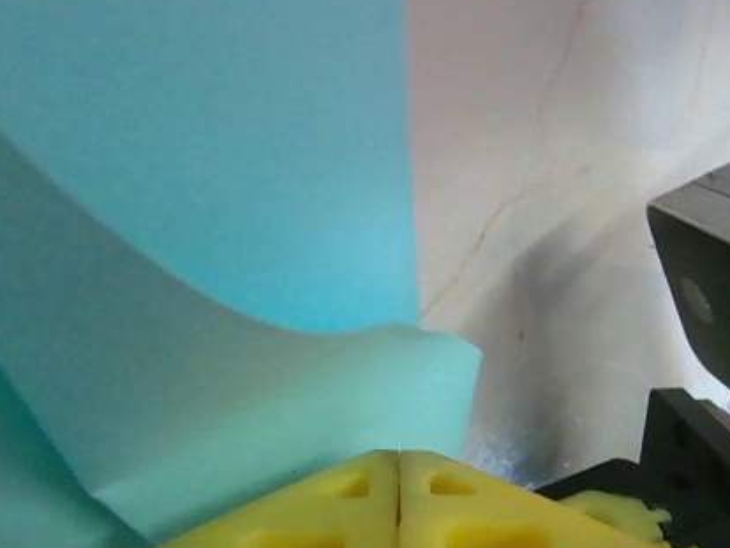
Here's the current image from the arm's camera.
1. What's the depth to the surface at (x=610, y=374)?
approximately 8.7 inches
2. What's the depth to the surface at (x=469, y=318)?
approximately 5.6 inches
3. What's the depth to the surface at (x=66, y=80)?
approximately 2.7 inches
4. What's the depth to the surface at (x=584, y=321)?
approximately 7.7 inches
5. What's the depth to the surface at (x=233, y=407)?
approximately 3.3 inches
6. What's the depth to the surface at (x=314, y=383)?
approximately 3.8 inches
